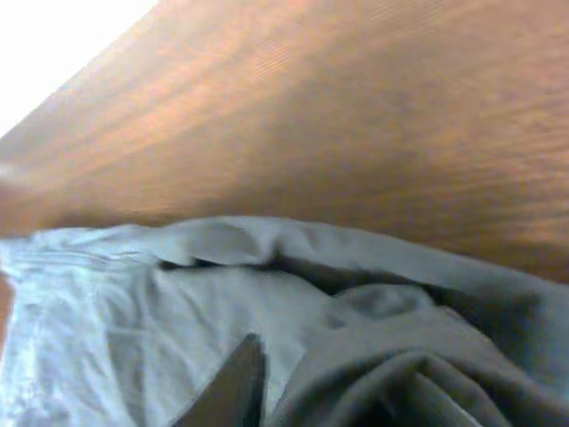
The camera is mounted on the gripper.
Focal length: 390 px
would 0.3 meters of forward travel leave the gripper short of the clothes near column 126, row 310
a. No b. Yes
a.
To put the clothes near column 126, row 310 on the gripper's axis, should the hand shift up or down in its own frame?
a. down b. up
a.
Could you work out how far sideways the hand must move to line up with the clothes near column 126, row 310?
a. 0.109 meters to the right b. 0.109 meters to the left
b.
